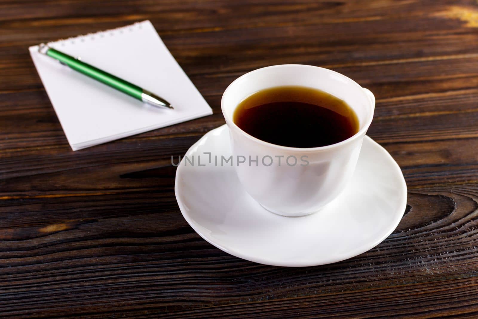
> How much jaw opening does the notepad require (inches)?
3.6
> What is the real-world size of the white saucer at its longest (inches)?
5.4
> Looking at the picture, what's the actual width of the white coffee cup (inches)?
3.5
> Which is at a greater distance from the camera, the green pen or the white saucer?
green pen
